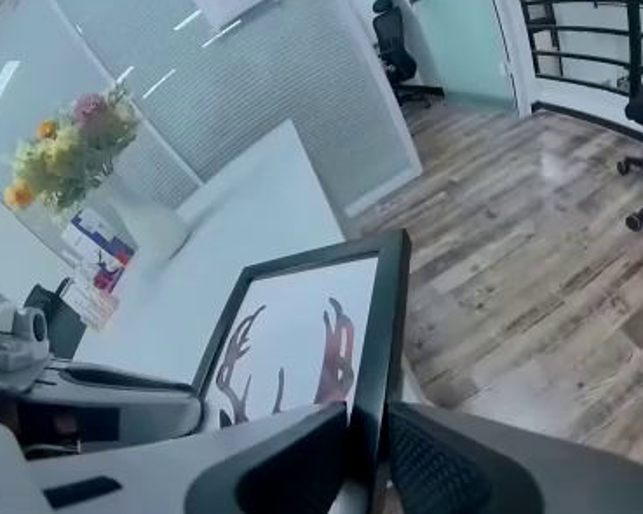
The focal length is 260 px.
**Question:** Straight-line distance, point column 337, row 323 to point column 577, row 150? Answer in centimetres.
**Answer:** 183.6

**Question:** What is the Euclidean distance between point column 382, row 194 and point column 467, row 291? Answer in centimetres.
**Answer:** 101.9

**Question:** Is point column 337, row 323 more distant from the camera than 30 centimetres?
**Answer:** No.

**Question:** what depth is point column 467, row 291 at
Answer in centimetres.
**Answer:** 98.7

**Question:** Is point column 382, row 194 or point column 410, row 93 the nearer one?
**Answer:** point column 382, row 194

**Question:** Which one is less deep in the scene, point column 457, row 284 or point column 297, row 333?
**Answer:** point column 297, row 333

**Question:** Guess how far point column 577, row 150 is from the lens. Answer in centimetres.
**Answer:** 105.2

